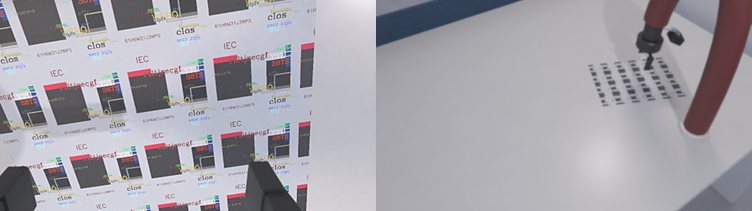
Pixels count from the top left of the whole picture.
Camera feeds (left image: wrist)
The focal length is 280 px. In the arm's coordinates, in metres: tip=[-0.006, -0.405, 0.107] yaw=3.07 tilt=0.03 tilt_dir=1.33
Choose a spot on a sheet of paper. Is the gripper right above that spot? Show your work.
Sheet of paper: at (149, 85)
Going straight down, the gripper lands at: (150, 102)
Error right in the picture ~ 0.000 m
Error up in the picture ~ 0.012 m
Picture right, in the arm's axes = (cos(yaw), sin(yaw)) = (cos(3.07), sin(3.07)) = (-0.997, 0.072)
Picture up, in the arm's axes = (-sin(yaw), cos(yaw)) = (-0.072, -0.997)
Move = error right * picture right + error up * picture up = 0.000 * (-0.997, 0.072) + 0.012 * (-0.072, -0.997) = (-0.001, -0.012) m
New position = tip + move = (-0.006, -0.405) + (-0.001, -0.012) = (-0.007, -0.417) m
Distance to move = sqrt((-0.001)**2 + (-0.012)**2) = 0.012 m
Lined up (within 0.02 m)? 0.012 < 0.02, so yes
